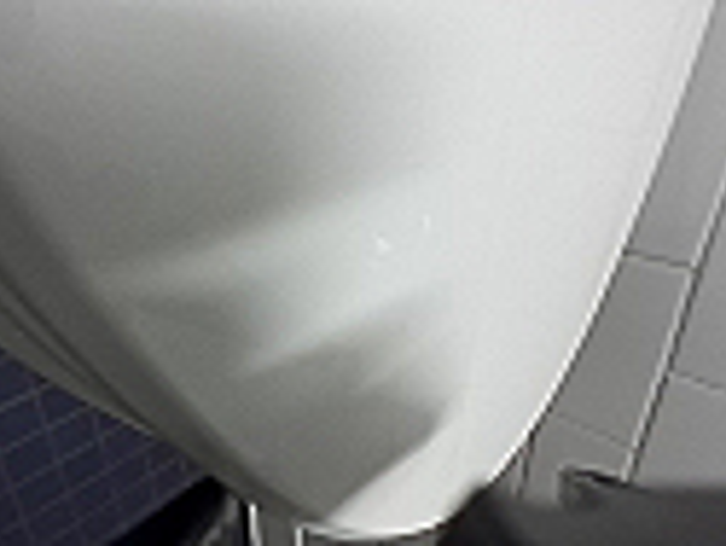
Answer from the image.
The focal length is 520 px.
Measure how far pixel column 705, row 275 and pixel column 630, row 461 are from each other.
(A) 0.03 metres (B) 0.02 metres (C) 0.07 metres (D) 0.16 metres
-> (D)
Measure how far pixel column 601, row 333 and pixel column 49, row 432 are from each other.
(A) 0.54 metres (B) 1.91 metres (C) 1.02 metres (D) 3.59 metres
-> (A)
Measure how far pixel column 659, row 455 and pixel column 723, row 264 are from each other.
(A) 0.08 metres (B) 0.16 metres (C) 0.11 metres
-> (B)
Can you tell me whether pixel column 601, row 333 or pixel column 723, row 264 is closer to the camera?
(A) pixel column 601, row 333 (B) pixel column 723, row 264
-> (B)
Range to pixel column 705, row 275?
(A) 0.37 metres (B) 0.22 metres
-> (A)
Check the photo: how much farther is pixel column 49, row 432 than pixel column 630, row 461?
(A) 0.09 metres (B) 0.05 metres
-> (A)
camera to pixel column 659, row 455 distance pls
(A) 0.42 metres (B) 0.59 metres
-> (A)
